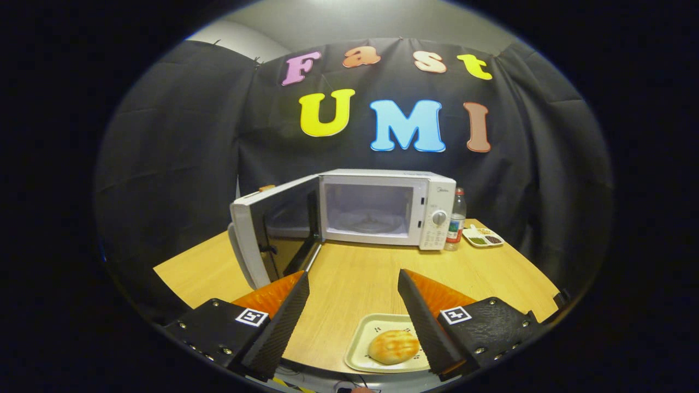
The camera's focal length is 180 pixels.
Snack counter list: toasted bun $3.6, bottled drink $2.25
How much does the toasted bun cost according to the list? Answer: The toasted bun costs $3.6.
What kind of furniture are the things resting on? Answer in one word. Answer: Table
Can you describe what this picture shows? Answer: A two-fingered gripper reaches over a table with a bread-like item on a tray, an open white microwave, a bottle and a divided dish, in front of a dark curtain with colorful letters.
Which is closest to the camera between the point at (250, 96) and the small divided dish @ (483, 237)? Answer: The small divided dish @ (483, 237) is closer to the camera.
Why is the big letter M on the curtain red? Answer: The big letter M is actually blue, not red.
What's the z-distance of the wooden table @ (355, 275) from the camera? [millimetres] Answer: That's 387 mm.
